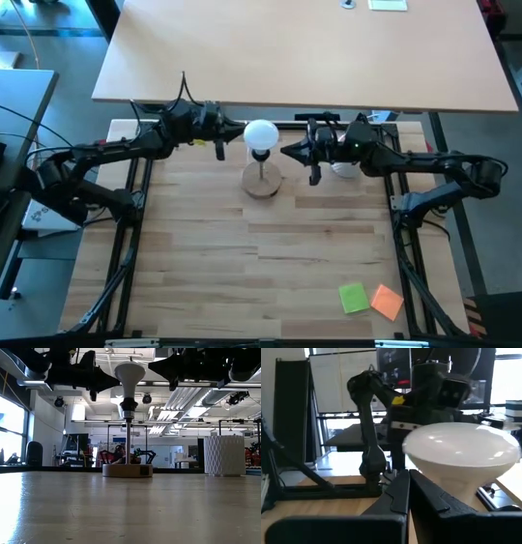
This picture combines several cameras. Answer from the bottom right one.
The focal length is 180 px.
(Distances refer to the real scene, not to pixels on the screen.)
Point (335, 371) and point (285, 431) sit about 1.18 m from each other.
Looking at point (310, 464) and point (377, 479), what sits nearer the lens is point (377, 479).
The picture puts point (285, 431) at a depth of 2.68 m.
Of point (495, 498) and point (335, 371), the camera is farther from point (335, 371).
